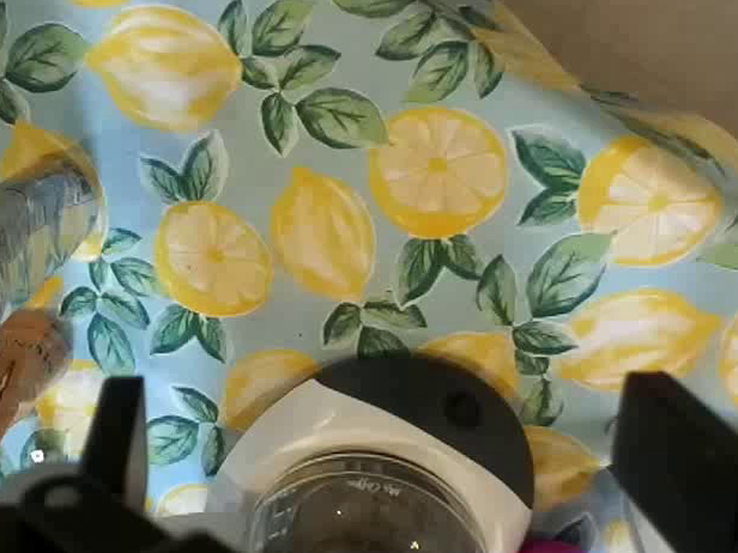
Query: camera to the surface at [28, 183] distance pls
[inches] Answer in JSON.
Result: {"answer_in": 18.2}
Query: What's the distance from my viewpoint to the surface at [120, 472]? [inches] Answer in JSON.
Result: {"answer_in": 4.8}
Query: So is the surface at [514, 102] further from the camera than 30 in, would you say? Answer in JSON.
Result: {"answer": false}
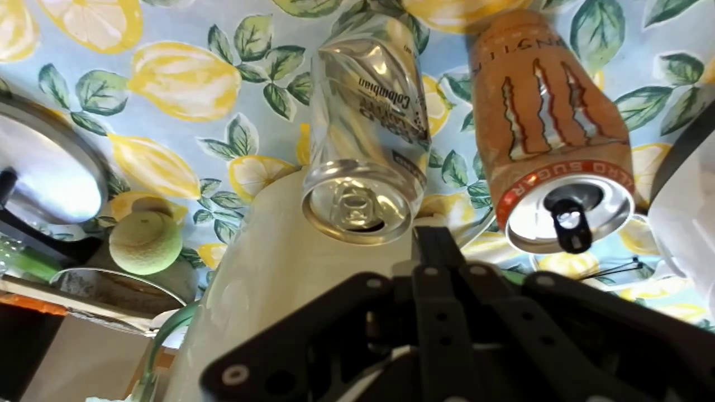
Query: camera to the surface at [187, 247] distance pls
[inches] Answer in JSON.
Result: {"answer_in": 19.4}
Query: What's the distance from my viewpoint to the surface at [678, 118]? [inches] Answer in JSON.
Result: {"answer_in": 12.1}
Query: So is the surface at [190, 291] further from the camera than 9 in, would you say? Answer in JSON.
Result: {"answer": true}
